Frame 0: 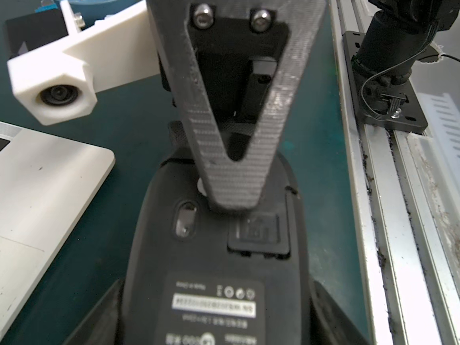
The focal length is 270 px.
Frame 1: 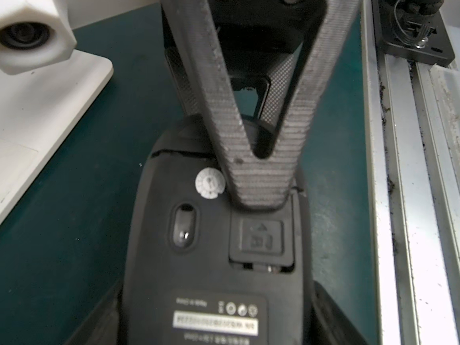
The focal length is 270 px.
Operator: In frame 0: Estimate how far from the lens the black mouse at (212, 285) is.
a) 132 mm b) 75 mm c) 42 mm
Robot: b
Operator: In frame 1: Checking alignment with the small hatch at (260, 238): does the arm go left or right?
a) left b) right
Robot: b
